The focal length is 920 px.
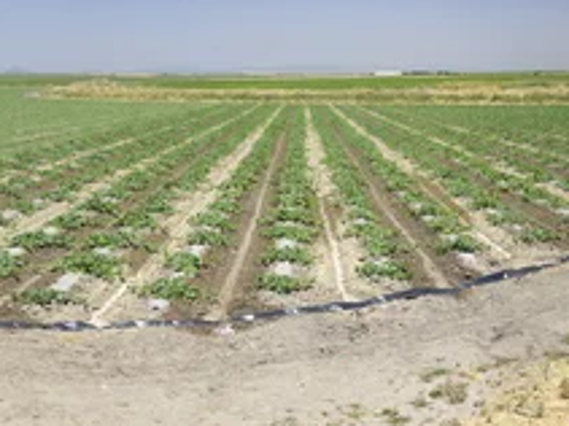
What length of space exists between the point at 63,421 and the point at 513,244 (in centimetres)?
1088

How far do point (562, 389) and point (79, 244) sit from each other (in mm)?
8735

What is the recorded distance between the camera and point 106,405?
8434mm

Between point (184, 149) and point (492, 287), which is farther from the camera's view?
point (184, 149)

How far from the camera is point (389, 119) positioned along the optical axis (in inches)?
2197

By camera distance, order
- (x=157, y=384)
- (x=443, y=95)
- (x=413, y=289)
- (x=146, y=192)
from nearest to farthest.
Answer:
(x=157, y=384) < (x=413, y=289) < (x=146, y=192) < (x=443, y=95)

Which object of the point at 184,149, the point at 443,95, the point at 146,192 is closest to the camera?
the point at 146,192

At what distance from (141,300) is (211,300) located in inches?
36.6

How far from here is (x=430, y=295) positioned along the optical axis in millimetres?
12990

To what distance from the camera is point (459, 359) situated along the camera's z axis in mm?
10355

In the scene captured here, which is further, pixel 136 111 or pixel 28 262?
pixel 136 111

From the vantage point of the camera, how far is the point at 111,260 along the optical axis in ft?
45.5

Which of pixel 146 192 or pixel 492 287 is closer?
pixel 492 287

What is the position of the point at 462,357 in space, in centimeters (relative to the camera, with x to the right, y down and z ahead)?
(189, 157, 1047)

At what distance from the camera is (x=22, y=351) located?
966cm

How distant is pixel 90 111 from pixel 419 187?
43.3 m

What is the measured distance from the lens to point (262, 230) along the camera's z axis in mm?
17487

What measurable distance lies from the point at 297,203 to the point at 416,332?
9.57 metres

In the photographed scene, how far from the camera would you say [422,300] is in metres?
12.7

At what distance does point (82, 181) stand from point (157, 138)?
16286mm

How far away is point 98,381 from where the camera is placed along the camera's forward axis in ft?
29.6

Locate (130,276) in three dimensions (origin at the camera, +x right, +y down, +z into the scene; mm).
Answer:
(-2238, 926, 13222)

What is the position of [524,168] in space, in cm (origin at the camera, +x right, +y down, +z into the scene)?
(708, -134, 2938)
